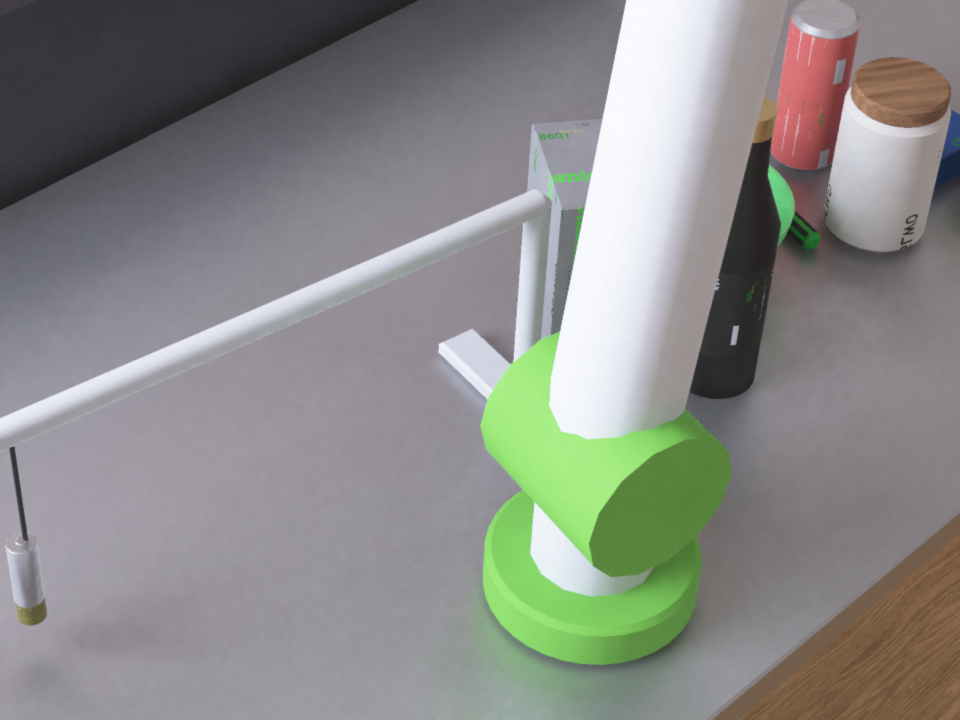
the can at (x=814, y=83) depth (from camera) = 166 centimeters.
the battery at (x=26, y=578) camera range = 128 centimeters.
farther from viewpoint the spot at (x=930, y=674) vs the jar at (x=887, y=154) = The spot at (x=930, y=674).
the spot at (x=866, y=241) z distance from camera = 164 centimeters.
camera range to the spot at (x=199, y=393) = 151 centimeters.
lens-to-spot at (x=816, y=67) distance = 165 centimeters.
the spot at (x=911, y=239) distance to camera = 165 centimeters.
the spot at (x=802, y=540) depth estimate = 143 centimeters.
